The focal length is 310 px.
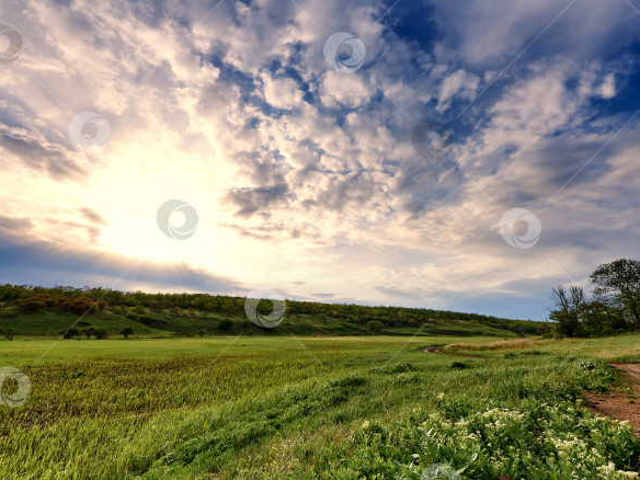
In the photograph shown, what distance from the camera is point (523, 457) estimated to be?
597cm

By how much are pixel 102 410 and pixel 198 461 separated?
32.7ft

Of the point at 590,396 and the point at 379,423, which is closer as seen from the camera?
the point at 379,423

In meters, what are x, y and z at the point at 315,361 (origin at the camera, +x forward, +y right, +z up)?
(36.82, -0.47, -14.39)

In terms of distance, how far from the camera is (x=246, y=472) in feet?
26.9

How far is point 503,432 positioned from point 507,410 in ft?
6.86

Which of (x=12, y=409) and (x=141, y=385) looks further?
(x=141, y=385)

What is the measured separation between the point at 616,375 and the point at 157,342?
7209 cm

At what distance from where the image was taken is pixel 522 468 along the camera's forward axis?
581cm

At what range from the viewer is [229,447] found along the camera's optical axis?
10.8m

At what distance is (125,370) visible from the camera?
90.6 feet

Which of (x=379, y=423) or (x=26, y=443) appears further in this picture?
(x=26, y=443)

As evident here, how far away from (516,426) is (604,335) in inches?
3174

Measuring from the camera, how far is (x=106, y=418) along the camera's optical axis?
14.9 m

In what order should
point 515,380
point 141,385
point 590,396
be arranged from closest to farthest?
point 590,396 < point 515,380 < point 141,385

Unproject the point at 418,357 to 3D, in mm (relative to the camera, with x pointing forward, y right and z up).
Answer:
(39954, 12763, -15334)

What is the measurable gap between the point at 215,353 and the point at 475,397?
41.0 m

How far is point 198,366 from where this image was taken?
3158 centimetres

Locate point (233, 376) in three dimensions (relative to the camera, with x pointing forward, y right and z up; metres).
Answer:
(26.07, -7.04, -11.39)

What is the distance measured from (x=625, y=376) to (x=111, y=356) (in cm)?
4552

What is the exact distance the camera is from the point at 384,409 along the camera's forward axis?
12.6m

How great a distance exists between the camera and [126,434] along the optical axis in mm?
12665

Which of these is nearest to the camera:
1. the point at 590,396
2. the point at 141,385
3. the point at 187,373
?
the point at 590,396
